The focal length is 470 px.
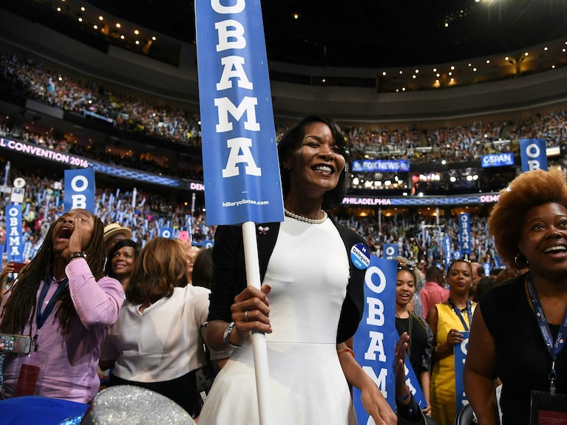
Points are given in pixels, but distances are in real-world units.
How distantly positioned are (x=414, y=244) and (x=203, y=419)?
90.2ft

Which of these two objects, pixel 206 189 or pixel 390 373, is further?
pixel 390 373

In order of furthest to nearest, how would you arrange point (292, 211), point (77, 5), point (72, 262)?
point (77, 5) → point (72, 262) → point (292, 211)

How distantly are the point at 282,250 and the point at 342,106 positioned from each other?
35322 millimetres

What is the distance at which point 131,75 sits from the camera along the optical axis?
96.3ft

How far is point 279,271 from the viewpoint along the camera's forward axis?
141 centimetres

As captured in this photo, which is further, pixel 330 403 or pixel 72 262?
pixel 72 262

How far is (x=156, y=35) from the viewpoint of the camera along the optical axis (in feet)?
97.3

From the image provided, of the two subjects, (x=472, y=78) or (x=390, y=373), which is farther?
(x=472, y=78)

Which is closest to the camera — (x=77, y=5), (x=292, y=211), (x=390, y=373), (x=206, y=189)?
(x=206, y=189)

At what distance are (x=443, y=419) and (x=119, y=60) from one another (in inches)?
1149

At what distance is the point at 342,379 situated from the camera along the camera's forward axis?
144 cm

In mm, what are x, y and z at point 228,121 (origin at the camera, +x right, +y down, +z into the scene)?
(-152, -253, 1321)

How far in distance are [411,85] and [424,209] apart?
32.4 ft

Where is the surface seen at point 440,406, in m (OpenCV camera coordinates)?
(1.19, 1.47, 3.56)

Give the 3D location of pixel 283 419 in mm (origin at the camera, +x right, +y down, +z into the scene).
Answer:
(0, 571, 1310)

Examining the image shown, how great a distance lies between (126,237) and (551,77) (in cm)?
3379

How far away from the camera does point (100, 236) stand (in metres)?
2.41

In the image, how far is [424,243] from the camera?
2659 centimetres

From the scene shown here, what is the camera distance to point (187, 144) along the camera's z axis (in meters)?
29.1

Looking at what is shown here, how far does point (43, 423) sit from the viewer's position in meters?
0.95

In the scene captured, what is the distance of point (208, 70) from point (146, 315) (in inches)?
67.3

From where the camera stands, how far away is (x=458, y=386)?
3295 mm
